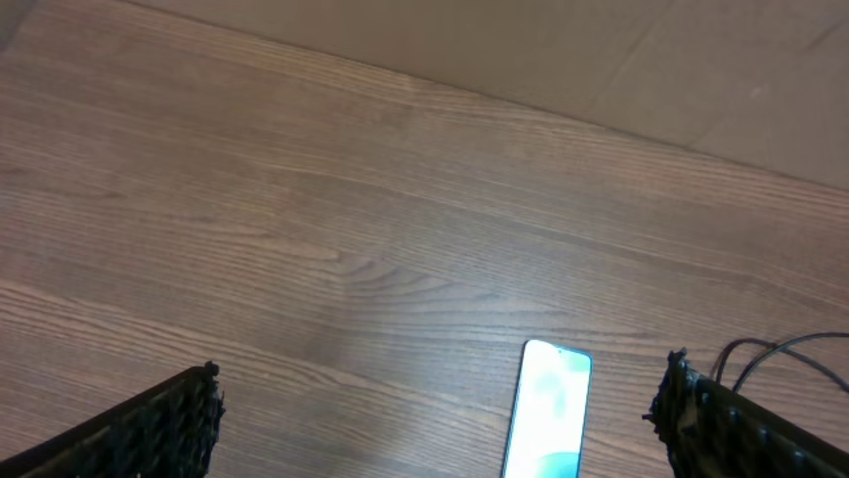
Pointing the TCP at the phone means moving it in the image down.
The gripper's remaining advance to be level with the phone is 0.269 meters.
